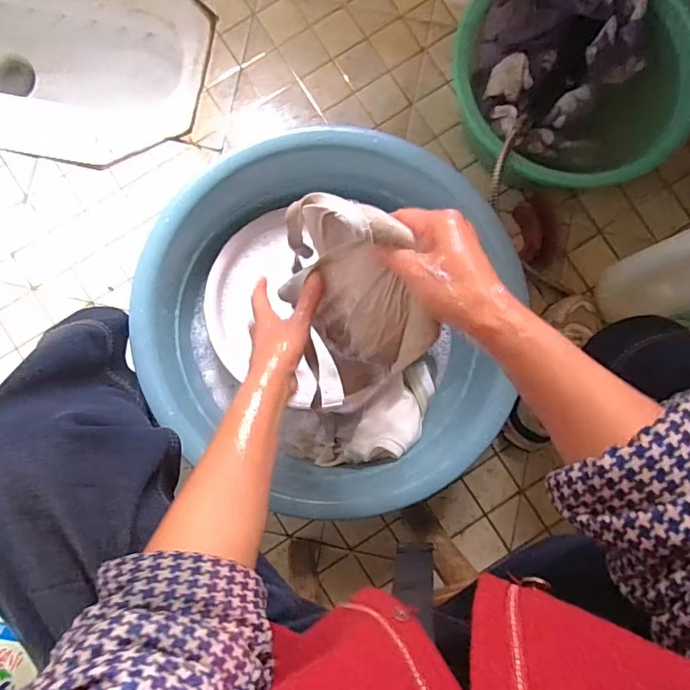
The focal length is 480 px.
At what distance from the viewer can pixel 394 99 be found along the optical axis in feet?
2.851

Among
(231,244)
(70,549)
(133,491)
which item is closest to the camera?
(70,549)

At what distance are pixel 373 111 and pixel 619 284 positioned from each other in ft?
1.589

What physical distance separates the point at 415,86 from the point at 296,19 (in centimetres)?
24.2

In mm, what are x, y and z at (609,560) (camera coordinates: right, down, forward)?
(170, 142, 322)

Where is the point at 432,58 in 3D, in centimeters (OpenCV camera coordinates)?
(14.6, -49.5, 88.9)

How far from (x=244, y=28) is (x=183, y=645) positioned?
3.156ft

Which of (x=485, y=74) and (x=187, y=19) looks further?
(x=187, y=19)

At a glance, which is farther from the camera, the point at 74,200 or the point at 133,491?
the point at 74,200

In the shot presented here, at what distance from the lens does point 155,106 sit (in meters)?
0.847

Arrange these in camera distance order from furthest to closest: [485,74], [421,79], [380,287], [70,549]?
[421,79]
[485,74]
[380,287]
[70,549]

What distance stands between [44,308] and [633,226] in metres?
1.017

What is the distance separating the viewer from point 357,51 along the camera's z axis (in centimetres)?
87.8

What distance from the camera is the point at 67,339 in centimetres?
46.4

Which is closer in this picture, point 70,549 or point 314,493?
point 70,549

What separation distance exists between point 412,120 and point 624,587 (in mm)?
788

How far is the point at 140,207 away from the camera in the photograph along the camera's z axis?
0.812 m

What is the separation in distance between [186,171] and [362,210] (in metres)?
0.572

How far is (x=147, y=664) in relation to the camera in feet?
0.690

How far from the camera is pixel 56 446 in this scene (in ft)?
1.024

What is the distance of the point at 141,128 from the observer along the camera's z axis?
2.736 feet

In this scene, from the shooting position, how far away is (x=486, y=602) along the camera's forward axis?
0.271 metres

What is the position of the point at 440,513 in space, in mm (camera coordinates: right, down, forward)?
(150, 273, 773)
